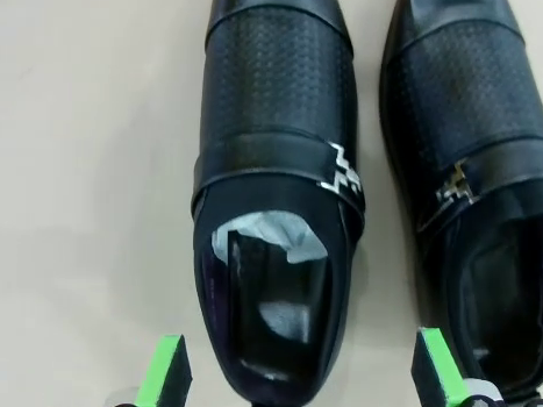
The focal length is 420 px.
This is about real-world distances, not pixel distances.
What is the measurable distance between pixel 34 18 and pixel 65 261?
7.15 inches

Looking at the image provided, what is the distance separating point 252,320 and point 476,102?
0.511 feet

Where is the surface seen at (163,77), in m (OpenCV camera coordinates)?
(-0.070, -0.081, 0.259)

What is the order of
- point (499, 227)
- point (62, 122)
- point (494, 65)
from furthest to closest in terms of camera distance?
1. point (62, 122)
2. point (494, 65)
3. point (499, 227)

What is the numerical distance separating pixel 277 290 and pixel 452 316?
8.9cm

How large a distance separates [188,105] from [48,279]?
0.17 m

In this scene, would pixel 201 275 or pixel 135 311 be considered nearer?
pixel 201 275

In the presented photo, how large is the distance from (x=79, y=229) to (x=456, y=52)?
265 mm

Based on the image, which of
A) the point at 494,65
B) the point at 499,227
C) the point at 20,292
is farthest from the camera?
the point at 20,292

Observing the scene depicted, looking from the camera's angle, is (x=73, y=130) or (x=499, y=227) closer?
(x=499, y=227)

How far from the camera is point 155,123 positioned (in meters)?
0.26

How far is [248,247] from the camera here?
20.7 centimetres

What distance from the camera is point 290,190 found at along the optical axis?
17.1 centimetres

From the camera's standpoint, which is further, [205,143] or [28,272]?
[28,272]

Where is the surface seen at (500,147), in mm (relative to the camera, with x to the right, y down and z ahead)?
(105, -27, 174)

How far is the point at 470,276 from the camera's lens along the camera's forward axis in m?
0.19

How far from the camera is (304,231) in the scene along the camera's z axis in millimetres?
200

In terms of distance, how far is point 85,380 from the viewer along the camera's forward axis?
0.30m

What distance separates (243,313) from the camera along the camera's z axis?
0.20 m

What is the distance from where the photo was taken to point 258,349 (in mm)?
199

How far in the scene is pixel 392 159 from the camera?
25.1cm

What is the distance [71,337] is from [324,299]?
0.21m

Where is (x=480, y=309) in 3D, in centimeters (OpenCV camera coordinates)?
(11.3, 5.7, 20.3)
